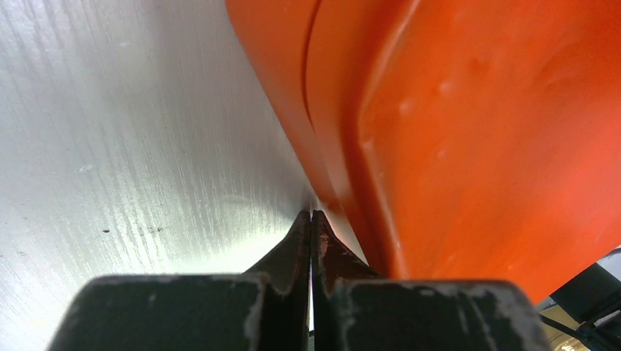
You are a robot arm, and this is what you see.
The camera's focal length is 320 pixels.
The depth of pixel 209,219 is 0.126 meters.
Of pixel 436,311 and pixel 162,242, the more remote from the camera is pixel 162,242.
The 3D distance between pixel 318,213 and pixel 209,219 comes to 0.045 meters.
Relative to the camera, pixel 135,66 sits at a depth of 0.082 meters.
Between pixel 188,37 and pixel 318,213, the greater distance from the camera belongs to pixel 318,213.
